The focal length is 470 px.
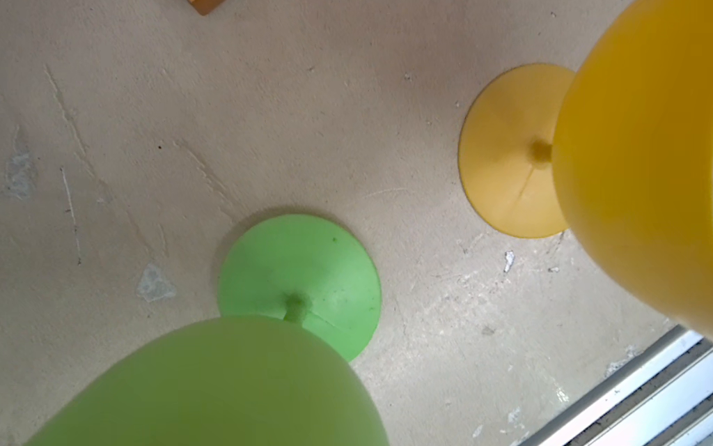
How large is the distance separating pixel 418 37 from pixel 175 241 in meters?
0.139

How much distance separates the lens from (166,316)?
0.744 feet

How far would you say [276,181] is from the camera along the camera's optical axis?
220mm

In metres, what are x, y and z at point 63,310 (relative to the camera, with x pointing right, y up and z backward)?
(-0.134, -0.039, -0.226)

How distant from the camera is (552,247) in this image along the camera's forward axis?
22.4cm

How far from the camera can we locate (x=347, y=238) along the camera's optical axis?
0.218m

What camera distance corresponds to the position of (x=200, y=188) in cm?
22.1

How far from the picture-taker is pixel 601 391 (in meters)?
0.234

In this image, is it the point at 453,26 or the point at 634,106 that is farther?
the point at 453,26

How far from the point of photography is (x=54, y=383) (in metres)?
0.230

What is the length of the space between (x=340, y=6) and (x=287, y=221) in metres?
0.090

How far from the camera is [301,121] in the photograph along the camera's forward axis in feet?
0.714

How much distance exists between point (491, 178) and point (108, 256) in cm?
17.9

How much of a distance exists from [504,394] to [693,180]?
0.198 meters

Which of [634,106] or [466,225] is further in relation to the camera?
[466,225]

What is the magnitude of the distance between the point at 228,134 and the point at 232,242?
1.77 inches

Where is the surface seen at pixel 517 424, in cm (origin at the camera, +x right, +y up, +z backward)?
(8.6, -10.0, -23.4)

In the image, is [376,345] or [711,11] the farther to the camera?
[376,345]

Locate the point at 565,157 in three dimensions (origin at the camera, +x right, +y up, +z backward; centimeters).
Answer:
(4.8, 1.4, -10.5)

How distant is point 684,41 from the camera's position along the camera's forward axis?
6.4 cm

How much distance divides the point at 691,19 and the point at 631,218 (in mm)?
29
